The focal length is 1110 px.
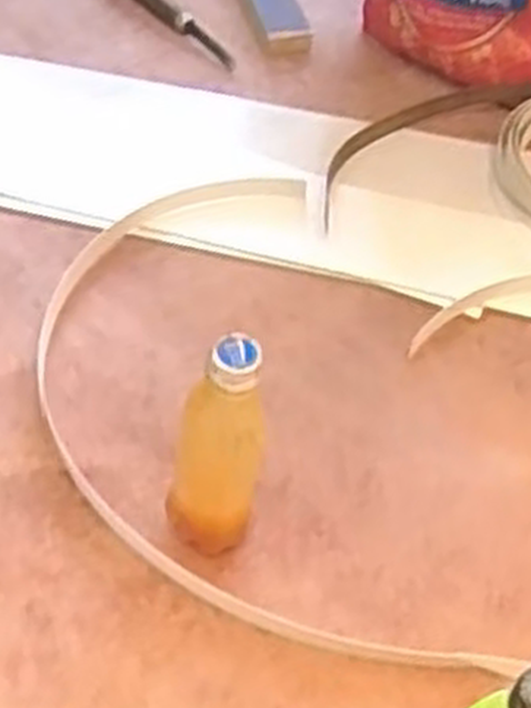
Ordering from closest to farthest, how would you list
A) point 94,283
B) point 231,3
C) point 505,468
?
point 505,468, point 94,283, point 231,3

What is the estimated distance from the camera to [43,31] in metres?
1.152

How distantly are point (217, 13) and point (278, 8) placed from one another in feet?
0.208

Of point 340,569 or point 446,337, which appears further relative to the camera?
point 446,337

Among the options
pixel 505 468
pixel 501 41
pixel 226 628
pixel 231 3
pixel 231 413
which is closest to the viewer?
pixel 231 413

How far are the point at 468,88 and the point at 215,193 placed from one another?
11.04 inches

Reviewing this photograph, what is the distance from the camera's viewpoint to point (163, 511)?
78.1 centimetres

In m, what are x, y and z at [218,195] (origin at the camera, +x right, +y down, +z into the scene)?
(-0.042, -0.138, 0.975)

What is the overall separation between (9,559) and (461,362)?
38.5cm

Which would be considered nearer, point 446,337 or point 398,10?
point 446,337

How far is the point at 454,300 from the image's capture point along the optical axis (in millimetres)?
912

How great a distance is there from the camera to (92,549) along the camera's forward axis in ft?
2.498

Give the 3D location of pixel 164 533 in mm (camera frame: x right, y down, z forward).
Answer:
(-71, 126, 770)

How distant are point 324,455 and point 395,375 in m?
0.097

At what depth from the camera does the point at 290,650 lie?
0.721 m

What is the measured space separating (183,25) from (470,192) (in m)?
0.354

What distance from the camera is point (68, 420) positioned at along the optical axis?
33.11 inches

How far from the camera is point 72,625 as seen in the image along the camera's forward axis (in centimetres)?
72.4

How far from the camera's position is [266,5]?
45.75 inches

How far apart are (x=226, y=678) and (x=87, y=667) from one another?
91mm

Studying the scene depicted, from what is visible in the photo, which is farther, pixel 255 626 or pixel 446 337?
pixel 446 337

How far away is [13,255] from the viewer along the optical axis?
939 millimetres

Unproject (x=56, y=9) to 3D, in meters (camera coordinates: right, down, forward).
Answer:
(-0.217, -0.355, 1.156)
